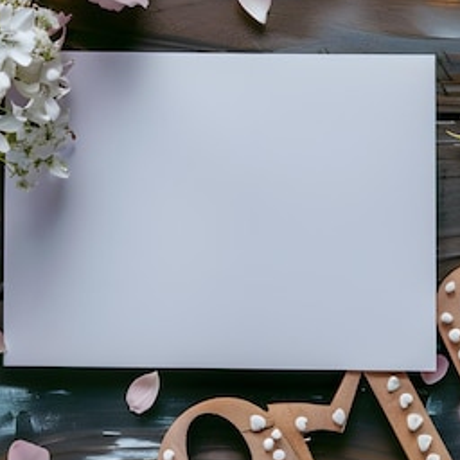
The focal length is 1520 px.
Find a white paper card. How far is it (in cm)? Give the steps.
Location: (230, 218)
Edge pixels: (8, 257), (432, 182)
Size in pixels = sqrt((432 - 8)**2 + (257 - 182)**2) = 431 px
Physical size ~ 15.3 cm
Distance from the camera = focal length * physical size / size in pixels = 1520 * 15.3 / 431 = 54.0 cm
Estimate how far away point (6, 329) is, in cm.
53.8
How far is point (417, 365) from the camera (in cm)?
53.7
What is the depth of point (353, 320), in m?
0.539
